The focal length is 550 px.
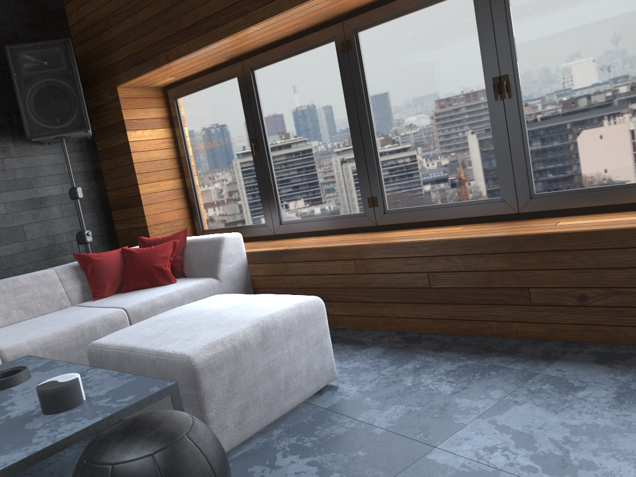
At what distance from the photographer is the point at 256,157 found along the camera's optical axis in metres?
4.28

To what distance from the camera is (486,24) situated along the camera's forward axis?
9.82 feet

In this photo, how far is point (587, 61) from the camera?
275 centimetres

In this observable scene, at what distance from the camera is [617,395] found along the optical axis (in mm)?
2029

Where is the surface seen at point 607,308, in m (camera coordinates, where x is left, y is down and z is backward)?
(-1.30, 0.32, -2.48)

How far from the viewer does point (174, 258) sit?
153 inches

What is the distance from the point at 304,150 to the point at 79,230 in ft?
6.92

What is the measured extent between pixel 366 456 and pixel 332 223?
86.4 inches

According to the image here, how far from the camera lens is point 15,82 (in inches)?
158

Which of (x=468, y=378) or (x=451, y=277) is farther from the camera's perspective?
(x=451, y=277)

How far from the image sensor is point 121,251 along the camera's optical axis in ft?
12.7

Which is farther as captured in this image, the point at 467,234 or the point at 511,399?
the point at 467,234

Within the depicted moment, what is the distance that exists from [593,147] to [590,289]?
0.77m

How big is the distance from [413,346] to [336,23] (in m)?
2.11

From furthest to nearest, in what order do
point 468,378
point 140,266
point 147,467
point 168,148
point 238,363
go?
1. point 168,148
2. point 140,266
3. point 468,378
4. point 238,363
5. point 147,467

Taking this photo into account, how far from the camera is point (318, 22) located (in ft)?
11.9

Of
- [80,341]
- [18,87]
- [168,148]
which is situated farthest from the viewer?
[168,148]

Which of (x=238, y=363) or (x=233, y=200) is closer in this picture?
(x=238, y=363)

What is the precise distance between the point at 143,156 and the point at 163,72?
0.75 meters

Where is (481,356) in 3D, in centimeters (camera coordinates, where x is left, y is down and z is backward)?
(-78, 57, -263)

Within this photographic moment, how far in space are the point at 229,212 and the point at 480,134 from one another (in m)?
2.26

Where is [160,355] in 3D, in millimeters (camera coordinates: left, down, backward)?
(600, 451, -2100)

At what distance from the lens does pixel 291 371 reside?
236 cm
